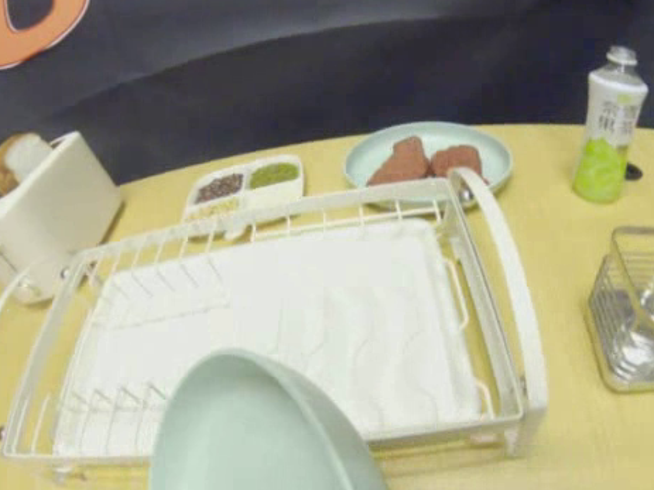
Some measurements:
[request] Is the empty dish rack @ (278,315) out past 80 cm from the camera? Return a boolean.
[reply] false
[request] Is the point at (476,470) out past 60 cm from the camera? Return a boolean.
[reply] false
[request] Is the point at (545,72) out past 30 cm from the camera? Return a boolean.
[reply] true
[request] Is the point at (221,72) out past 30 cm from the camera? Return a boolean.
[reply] true
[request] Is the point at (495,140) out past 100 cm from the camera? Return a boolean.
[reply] false
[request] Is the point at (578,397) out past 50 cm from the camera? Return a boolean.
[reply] false
